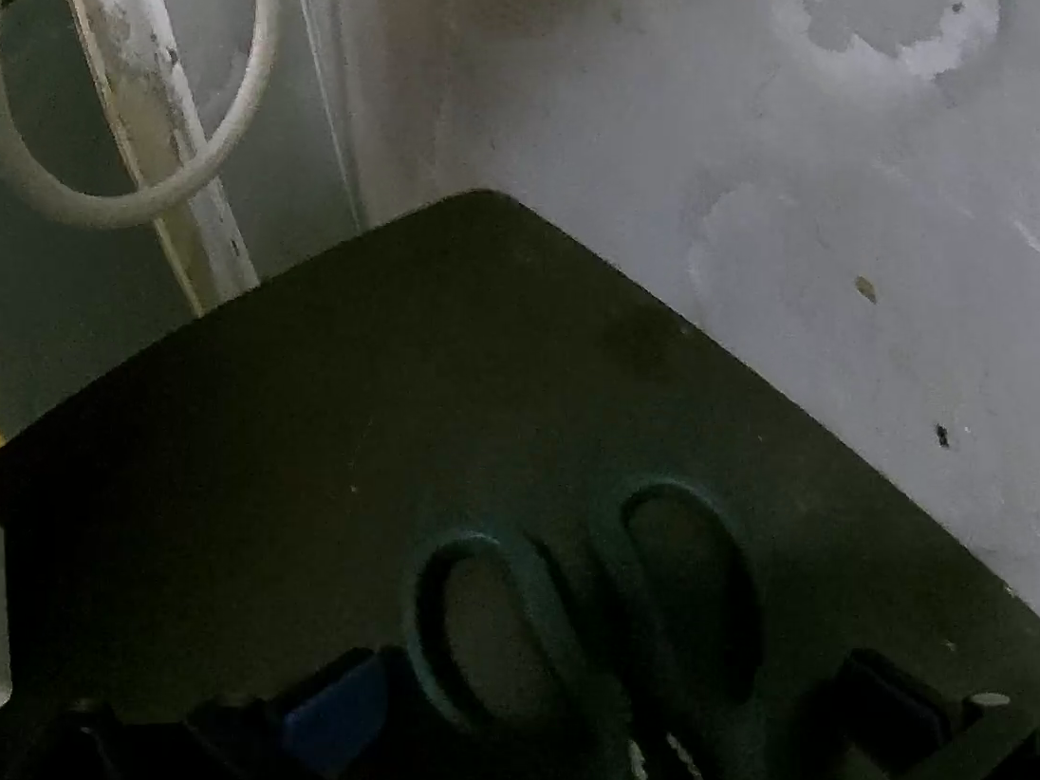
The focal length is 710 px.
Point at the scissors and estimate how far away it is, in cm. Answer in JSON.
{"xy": [658, 745], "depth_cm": 14.4}
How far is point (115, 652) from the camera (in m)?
0.157
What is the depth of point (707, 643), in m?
0.158
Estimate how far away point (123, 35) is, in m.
0.297
